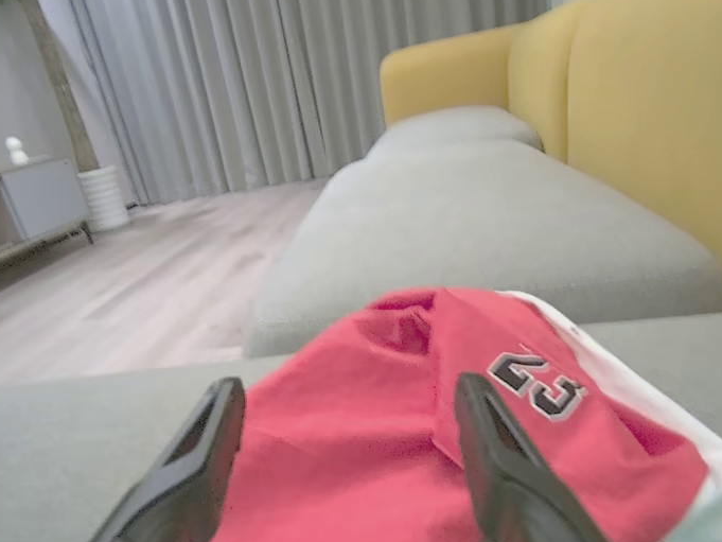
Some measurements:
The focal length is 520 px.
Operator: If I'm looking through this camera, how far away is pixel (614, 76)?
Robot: 1.07 meters.
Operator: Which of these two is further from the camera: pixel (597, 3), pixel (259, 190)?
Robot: Pixel (259, 190).
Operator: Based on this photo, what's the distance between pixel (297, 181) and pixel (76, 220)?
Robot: 1.49 meters.
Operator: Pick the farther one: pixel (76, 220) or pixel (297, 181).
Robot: Pixel (297, 181).
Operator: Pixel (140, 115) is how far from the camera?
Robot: 3.79 meters.
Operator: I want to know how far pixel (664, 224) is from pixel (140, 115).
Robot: 3.80 meters.
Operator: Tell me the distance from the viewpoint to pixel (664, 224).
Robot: 0.66 meters.
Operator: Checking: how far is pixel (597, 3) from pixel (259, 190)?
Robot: 2.74 meters.
